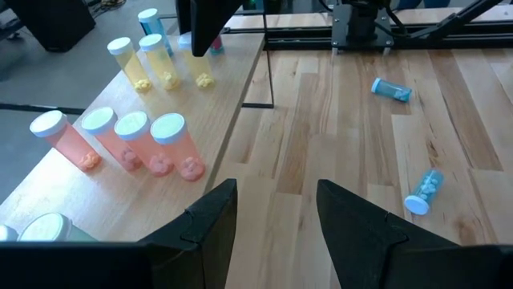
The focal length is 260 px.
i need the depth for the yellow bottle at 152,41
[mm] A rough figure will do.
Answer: About 284mm
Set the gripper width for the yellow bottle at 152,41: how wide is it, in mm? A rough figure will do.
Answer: About 24mm
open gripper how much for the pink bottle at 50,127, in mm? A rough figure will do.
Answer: About 23mm
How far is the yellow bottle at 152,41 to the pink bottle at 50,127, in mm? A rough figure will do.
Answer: About 134mm
